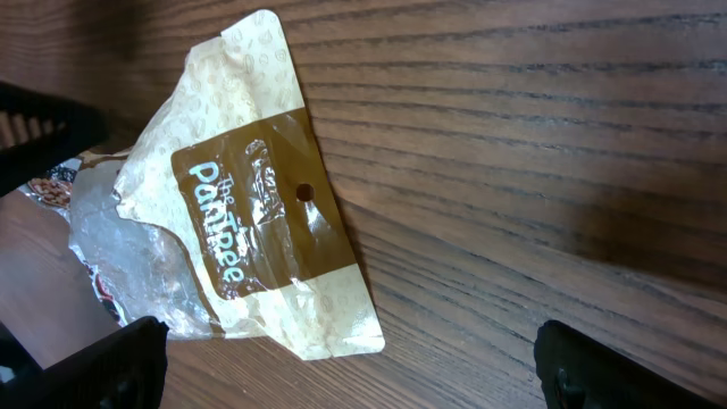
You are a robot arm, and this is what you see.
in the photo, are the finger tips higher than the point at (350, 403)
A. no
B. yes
B
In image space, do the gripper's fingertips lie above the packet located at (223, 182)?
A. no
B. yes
A
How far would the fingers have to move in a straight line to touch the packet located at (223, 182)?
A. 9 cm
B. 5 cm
A
